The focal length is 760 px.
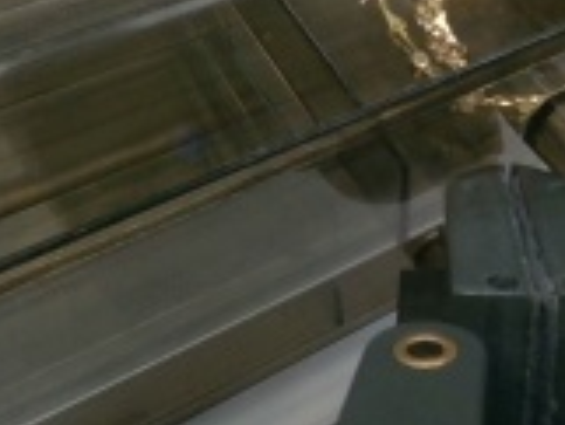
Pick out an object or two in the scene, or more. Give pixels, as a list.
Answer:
- gold chain bracelet (517,12)

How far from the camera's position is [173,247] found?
11.6cm

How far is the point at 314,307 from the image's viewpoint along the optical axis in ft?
0.534

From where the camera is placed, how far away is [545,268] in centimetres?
8.0

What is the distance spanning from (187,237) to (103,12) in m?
0.045

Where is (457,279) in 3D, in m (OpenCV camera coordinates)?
(0.019, 0.007, 0.080)

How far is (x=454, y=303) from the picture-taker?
78 mm

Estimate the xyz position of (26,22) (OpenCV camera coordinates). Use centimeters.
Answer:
(-2.3, -1.8, 7.6)

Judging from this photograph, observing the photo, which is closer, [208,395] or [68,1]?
[68,1]

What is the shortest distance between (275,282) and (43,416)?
41 millimetres

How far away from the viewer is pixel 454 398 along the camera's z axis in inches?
2.52

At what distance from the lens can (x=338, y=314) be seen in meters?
0.170

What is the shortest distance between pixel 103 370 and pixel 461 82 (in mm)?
73

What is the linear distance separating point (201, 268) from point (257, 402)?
0.201 ft

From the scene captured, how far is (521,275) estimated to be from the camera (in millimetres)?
79

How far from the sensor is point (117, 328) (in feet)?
0.401
